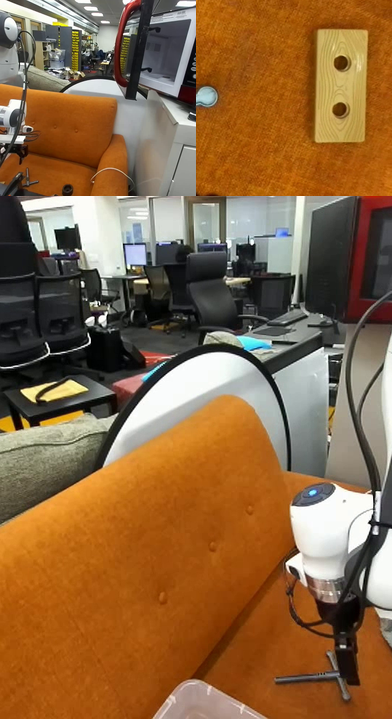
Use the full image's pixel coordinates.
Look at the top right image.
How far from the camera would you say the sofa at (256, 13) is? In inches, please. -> ~12.5 inches
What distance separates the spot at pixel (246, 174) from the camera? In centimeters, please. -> ~33.0 centimeters
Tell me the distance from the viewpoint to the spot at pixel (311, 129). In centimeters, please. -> ~33.6 centimeters
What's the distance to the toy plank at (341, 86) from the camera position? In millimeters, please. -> ~325 millimeters
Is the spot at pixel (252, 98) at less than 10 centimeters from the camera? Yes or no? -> No
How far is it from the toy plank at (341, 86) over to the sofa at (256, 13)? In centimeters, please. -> ~8.7 centimeters
